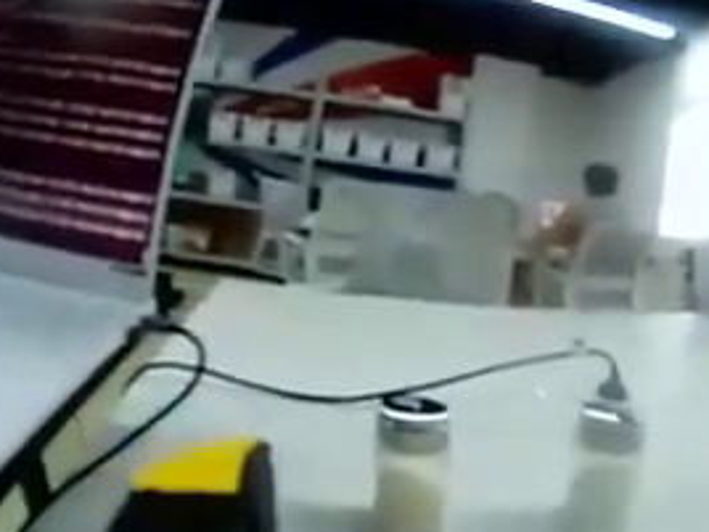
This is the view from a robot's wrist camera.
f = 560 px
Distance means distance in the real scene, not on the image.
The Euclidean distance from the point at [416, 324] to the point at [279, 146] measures 4.30 m.
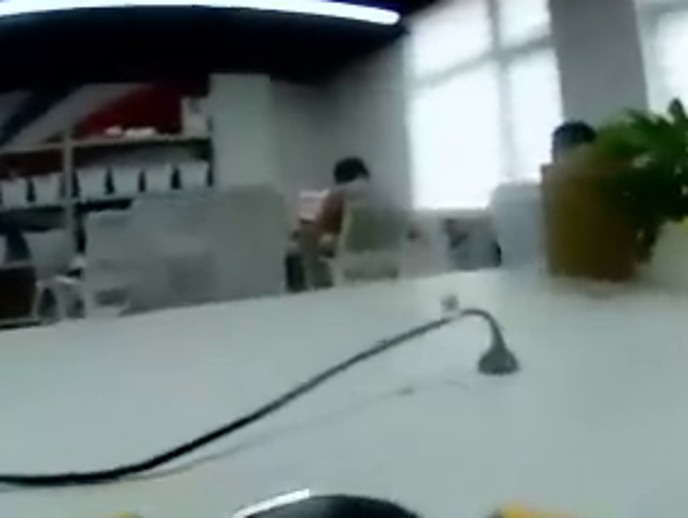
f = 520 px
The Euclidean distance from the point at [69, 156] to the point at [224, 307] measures 4.11 m.
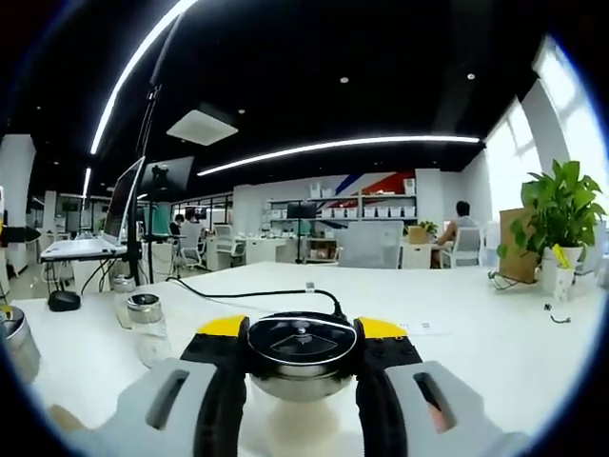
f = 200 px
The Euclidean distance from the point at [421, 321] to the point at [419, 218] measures 4.60 m.
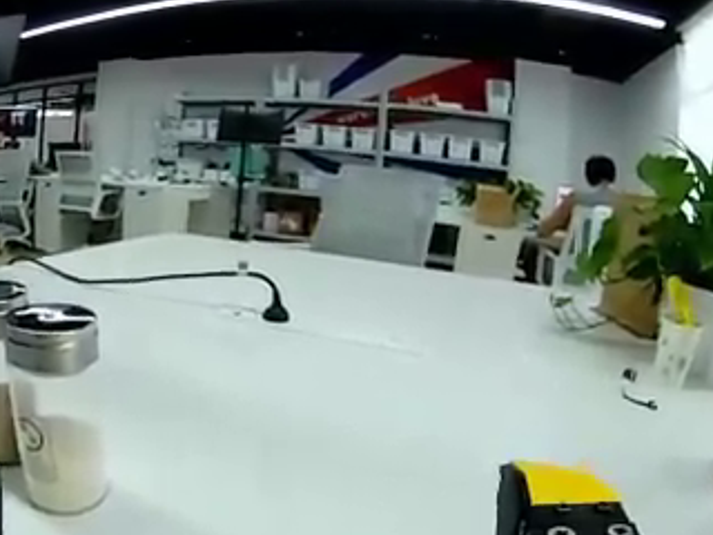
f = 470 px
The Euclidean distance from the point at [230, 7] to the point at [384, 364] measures 5.05 m.
